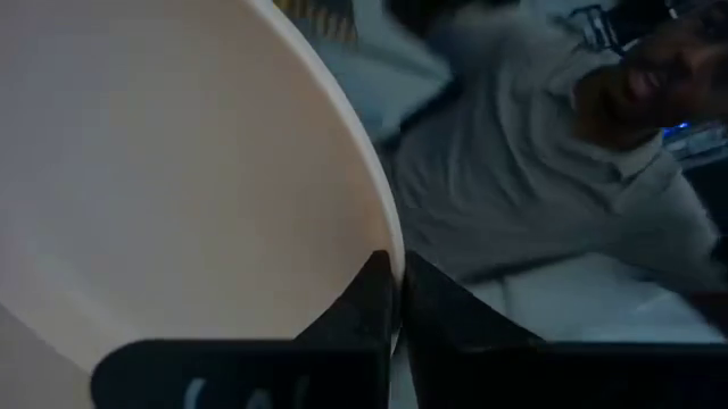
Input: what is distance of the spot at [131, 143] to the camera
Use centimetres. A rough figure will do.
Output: 13 cm
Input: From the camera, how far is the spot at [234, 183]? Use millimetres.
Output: 124 mm
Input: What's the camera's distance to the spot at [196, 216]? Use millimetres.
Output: 133 mm
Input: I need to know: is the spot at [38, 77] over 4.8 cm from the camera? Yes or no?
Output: Yes
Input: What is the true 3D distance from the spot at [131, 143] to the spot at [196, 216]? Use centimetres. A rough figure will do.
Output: 3 cm
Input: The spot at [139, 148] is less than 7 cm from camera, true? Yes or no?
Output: No
